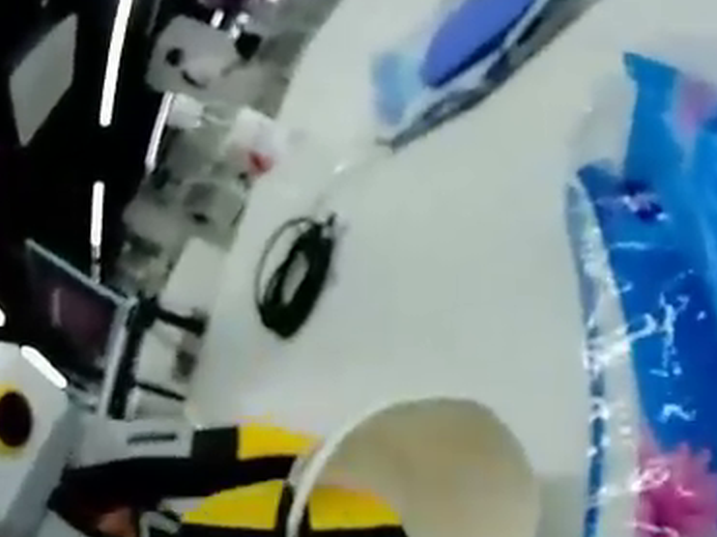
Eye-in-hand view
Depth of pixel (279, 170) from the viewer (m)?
Approximately 0.380 m.
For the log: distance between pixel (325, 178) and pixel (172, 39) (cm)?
~538.2 cm
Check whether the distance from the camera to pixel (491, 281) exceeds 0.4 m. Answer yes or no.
No.
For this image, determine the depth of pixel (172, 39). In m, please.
The depth is 4.324 m.
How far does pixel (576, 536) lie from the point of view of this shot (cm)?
Estimated at 9.2 cm.
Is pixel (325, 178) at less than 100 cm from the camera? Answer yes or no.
Yes.
